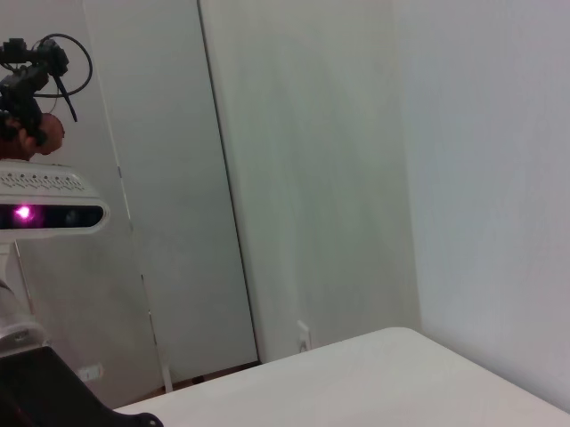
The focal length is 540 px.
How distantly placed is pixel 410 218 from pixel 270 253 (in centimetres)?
117.3

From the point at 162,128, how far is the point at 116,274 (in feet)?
2.027

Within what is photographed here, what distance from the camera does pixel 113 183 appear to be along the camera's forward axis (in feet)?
6.683

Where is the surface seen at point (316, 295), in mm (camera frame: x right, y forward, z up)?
(74, 1557, -233)

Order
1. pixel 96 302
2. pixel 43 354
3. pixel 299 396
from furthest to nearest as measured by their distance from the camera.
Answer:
pixel 96 302, pixel 299 396, pixel 43 354

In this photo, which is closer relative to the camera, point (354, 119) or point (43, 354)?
point (43, 354)

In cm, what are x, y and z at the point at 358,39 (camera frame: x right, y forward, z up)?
(13.3, 106.8, 34.7)

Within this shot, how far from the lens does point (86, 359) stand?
2224 millimetres

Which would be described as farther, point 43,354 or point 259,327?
point 259,327

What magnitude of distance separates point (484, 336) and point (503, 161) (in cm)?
21.2

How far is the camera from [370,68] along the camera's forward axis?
104.9 centimetres

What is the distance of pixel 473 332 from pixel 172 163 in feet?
5.272

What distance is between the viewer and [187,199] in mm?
2114

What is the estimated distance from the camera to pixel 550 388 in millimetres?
548

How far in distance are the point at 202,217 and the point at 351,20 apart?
4.041 feet

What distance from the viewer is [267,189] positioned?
5.740 feet

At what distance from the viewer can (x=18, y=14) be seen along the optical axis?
183.2 centimetres

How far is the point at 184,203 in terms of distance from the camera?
2116 millimetres

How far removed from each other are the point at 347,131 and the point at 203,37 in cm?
104.3

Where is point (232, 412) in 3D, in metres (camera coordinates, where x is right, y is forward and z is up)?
(-0.065, 0.592, -0.216)

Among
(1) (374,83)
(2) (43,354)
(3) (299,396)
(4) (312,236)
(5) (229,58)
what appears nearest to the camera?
(2) (43,354)

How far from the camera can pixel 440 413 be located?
543 mm

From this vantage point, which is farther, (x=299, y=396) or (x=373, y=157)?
(x=373, y=157)
